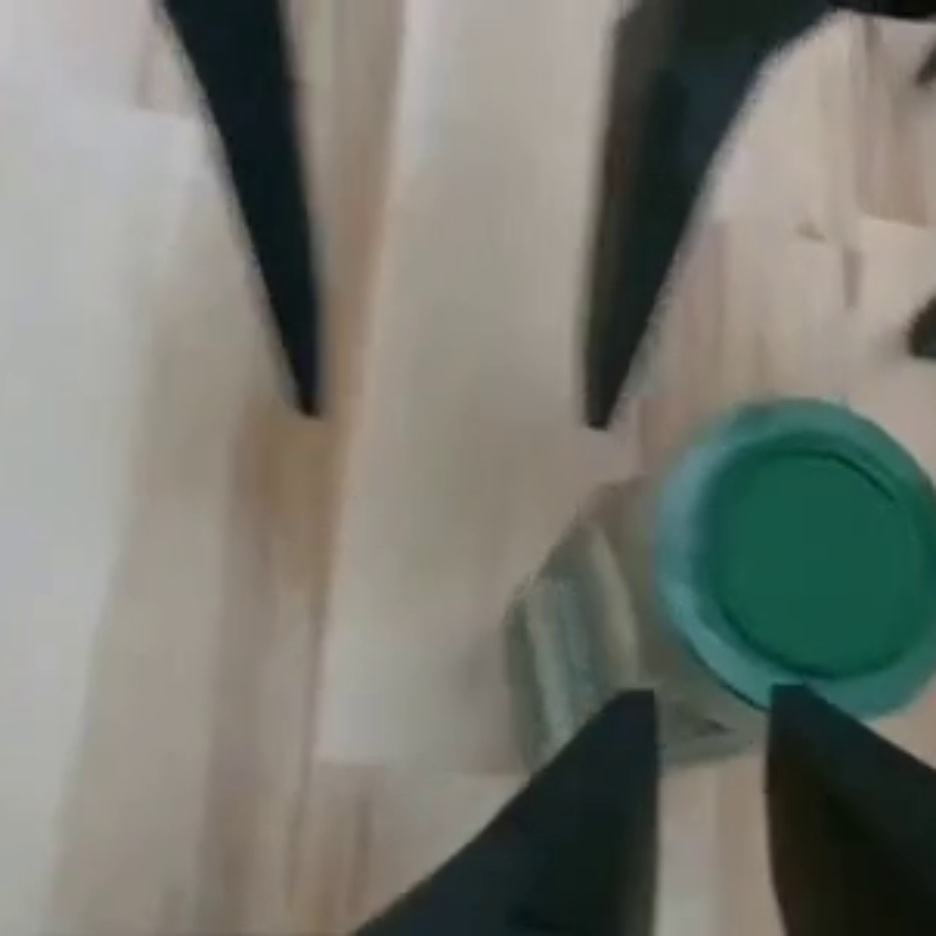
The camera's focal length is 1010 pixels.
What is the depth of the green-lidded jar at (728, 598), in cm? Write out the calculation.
Physical size ≈ 3.6 cm
Endpoints: (689, 446), (762, 725)
Size in the image = √((762 - 689)² + (725 - 446)²) = 288 px
Distance from the camera = focal length · physical size / size in the image = 1010 · 3.6 / 288 = 12.6 cm
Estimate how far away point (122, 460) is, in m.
0.22
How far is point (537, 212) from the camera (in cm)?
26.3
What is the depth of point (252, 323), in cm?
23.3
